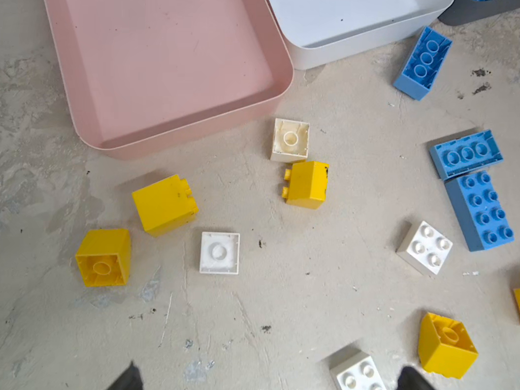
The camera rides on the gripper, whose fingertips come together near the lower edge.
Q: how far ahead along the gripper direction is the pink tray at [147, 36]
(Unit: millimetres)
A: Approx. 298mm
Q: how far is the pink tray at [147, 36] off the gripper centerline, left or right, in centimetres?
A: Left 11.6cm
